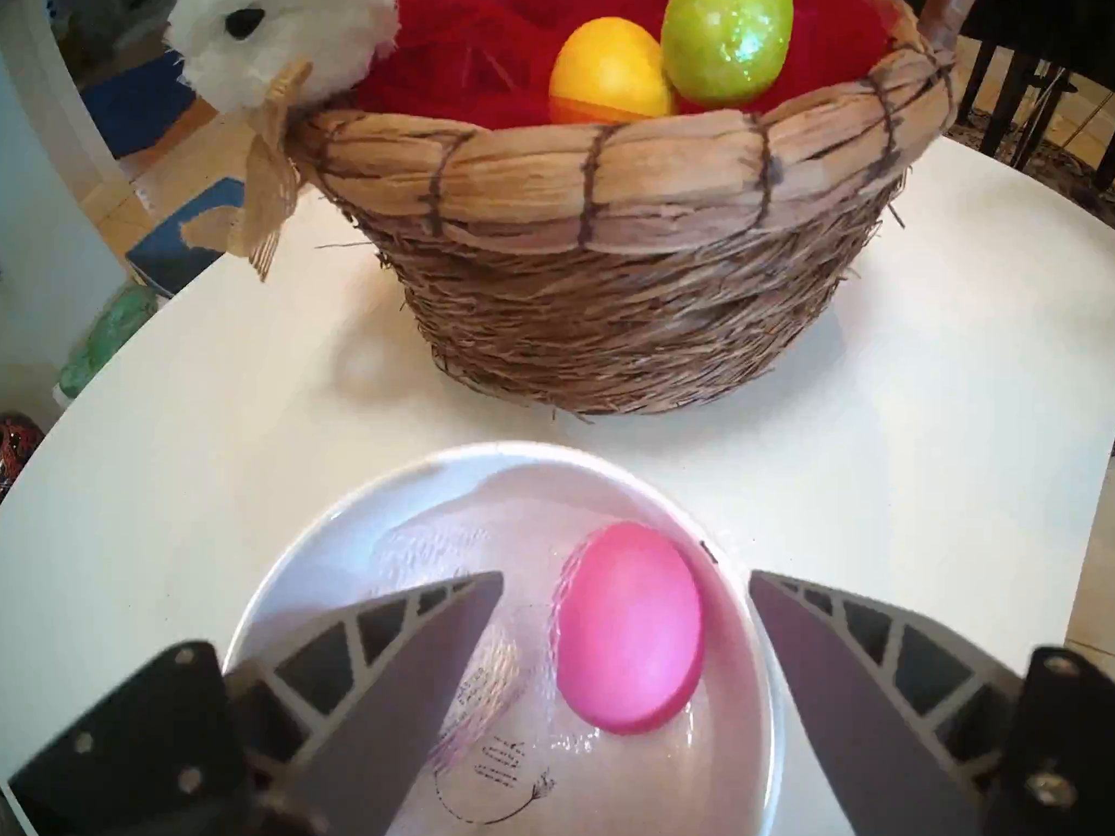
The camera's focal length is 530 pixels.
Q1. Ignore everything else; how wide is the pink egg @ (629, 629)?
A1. 3.7 cm.

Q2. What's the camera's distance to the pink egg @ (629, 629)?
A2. 12.3 cm.

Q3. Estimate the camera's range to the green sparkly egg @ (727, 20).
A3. 12.0 cm.

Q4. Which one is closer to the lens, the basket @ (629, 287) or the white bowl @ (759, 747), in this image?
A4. The white bowl.

